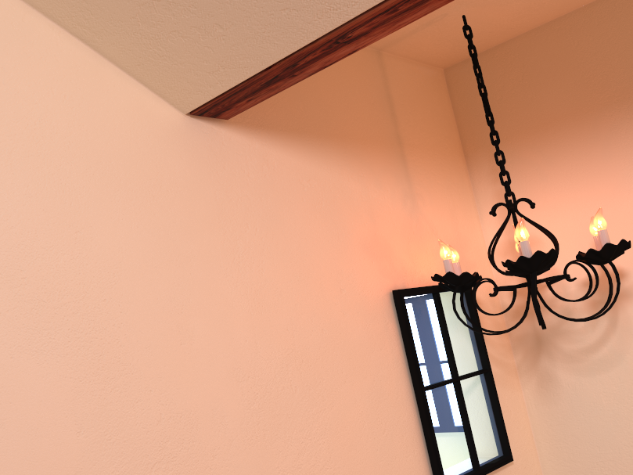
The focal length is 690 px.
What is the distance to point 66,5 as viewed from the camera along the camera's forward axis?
1519 mm

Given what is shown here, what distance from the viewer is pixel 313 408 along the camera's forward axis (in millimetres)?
1831

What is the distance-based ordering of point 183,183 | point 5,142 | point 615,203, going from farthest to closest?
point 615,203 > point 183,183 > point 5,142

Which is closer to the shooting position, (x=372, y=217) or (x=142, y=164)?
(x=142, y=164)

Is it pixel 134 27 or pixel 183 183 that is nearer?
pixel 134 27

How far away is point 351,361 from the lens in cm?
198

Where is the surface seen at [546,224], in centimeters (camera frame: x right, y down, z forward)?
(83, -4, 253)

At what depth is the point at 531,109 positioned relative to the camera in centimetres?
257

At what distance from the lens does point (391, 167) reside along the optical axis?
2377 mm

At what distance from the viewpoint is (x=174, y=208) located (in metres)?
1.67

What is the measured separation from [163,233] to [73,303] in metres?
0.29

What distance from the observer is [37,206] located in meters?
1.41

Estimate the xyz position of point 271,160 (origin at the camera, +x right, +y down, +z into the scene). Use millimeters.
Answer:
(-128, -218, 1958)

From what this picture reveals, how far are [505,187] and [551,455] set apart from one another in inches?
41.9

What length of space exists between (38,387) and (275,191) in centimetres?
85

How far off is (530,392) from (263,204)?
53.2 inches

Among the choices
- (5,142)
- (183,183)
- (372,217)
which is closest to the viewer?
(5,142)

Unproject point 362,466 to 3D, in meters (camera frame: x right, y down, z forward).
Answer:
(0.13, 0.64, 1.91)

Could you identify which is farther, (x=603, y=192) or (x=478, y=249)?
(x=478, y=249)

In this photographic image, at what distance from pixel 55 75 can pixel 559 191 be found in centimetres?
175

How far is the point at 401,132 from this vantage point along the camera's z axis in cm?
248

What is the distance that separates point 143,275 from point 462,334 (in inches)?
49.9

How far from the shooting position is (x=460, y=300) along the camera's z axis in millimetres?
2283
